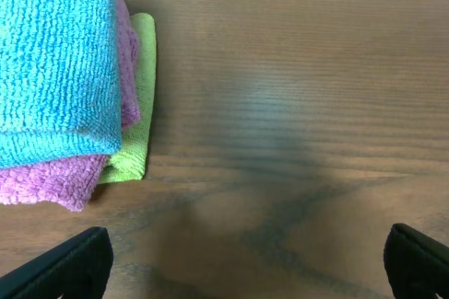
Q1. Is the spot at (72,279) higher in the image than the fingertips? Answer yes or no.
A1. no

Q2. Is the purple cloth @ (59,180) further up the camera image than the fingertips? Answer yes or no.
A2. yes

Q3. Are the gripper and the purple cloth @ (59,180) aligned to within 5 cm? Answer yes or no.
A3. no

